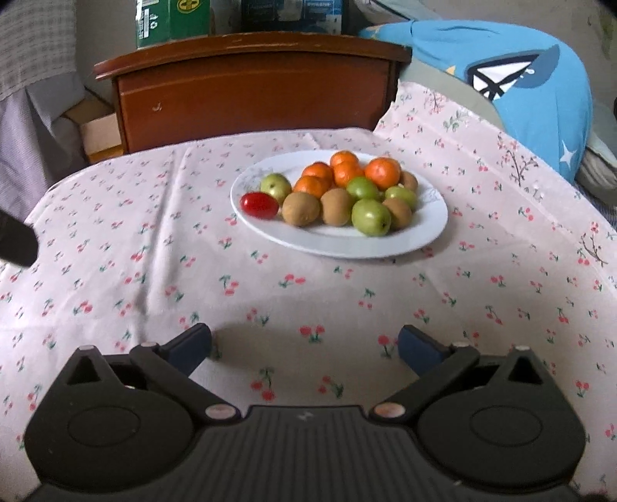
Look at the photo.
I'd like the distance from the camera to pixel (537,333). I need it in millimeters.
147 mm.
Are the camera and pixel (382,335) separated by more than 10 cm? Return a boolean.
True
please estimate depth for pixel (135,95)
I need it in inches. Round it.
13 in.
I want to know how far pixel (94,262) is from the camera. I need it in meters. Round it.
0.19 m.
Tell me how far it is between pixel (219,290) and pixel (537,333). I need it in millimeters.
223 mm.
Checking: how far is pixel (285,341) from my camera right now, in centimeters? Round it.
15 cm.
